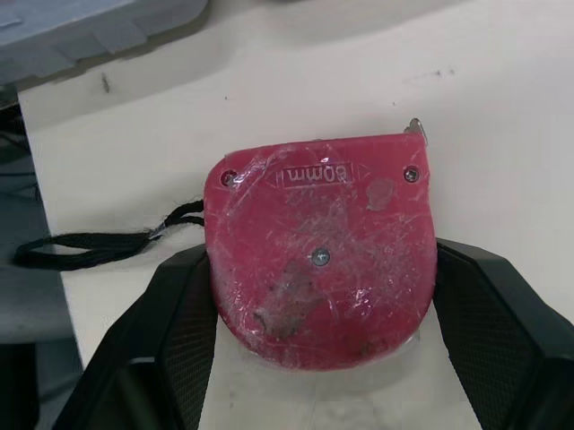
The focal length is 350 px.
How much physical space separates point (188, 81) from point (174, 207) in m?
0.04

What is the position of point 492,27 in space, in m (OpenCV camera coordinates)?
(0.072, -0.066, 0.123)

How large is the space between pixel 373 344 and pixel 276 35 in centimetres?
10.3

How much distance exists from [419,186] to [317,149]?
2.7 cm

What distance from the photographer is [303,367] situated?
0.272 feet

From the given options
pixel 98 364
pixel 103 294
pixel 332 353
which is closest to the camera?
pixel 98 364

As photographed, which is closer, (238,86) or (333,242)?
(333,242)

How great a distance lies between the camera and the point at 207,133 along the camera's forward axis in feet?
0.39

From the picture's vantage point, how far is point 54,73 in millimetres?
120

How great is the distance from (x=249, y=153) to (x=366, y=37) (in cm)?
6.8

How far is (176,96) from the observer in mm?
119

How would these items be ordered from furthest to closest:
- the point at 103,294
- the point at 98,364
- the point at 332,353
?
the point at 103,294 → the point at 332,353 → the point at 98,364

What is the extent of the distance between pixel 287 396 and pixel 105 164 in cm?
9.3

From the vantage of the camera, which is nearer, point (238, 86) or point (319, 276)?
point (319, 276)

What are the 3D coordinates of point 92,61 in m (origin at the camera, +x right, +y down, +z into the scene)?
(-0.068, -0.053, 0.121)

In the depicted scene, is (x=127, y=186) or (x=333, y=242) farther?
(x=127, y=186)

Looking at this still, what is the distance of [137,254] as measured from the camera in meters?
0.11

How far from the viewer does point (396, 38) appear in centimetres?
12.2

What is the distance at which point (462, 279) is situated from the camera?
0.262 feet

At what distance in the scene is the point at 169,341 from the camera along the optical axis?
6.1 cm

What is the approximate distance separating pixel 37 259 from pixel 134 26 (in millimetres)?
77

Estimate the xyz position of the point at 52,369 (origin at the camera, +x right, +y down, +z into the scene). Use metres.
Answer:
(-0.068, 0.045, 0.101)

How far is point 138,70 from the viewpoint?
0.395ft
